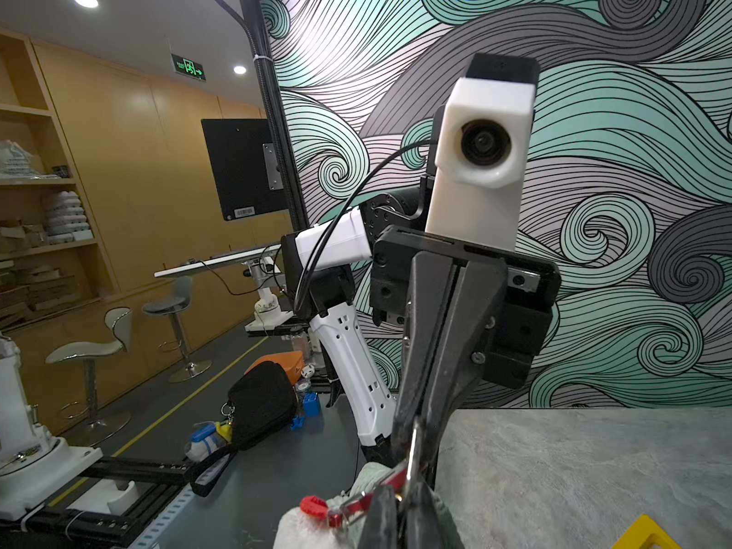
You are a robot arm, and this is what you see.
By my estimate, the spot at pixel (644,322) is 0.577 meters from the camera.
By my estimate, the spot at pixel (670,448) is 0.506 meters from the camera.
The estimated depth of the spot at pixel (322,449) from the camera is 0.642 meters.
Measured from the camera, the spot at pixel (462,61) is 0.568 meters away.
Of the spot at pixel (545,33) and the spot at pixel (300,34), the one with the larger depth is the spot at pixel (300,34).
The spot at pixel (628,199) has a depth from the camera of 0.535 meters.
